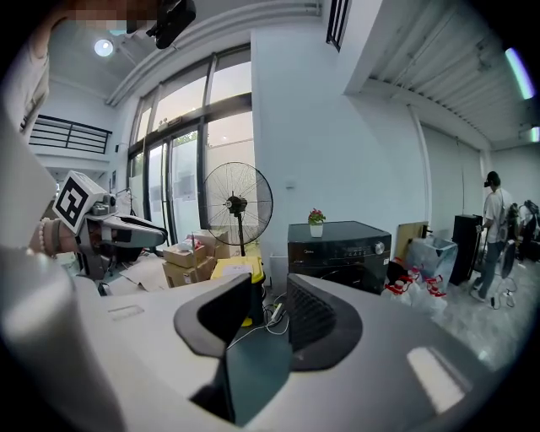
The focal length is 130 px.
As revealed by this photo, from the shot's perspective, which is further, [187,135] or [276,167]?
[187,135]

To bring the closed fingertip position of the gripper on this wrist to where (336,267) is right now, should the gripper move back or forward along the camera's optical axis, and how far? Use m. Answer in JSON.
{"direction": "forward", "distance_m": 0.469}

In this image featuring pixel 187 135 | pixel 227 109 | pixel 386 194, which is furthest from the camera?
pixel 187 135

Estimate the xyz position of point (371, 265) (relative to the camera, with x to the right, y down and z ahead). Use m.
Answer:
(0.552, 0.279, 0.543)

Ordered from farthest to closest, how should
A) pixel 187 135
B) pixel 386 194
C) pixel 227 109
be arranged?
pixel 187 135, pixel 227 109, pixel 386 194

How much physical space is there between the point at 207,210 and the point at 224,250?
2.121 ft

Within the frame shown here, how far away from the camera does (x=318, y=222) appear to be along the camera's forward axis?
0.657 metres

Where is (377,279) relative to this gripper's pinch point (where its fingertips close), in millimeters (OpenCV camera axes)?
(631, 328, 440)

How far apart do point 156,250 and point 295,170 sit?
3.064 m

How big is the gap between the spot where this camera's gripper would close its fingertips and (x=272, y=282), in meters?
1.329

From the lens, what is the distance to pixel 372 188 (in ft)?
3.749

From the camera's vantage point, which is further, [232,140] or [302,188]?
[232,140]

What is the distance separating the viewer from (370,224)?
118.5 centimetres

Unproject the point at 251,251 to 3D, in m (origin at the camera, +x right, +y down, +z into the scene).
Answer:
(-0.282, 0.623, 1.990)

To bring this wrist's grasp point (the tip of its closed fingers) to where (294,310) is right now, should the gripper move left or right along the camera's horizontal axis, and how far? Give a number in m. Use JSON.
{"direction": "right", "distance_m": 0.027}

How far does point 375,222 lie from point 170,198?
308.1 centimetres

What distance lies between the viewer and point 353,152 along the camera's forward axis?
1.141 metres

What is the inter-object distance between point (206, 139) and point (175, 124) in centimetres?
81.9

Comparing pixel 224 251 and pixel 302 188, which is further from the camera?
pixel 224 251

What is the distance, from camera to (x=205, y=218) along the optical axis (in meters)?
1.795

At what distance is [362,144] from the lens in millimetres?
1107

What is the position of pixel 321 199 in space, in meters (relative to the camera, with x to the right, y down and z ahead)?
(0.559, -0.144, 1.269)

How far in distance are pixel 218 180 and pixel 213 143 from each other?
1012 millimetres

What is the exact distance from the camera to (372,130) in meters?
1.054

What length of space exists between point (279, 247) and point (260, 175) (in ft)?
2.692

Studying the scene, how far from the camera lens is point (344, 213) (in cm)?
123.4

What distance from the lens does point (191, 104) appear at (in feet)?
5.467
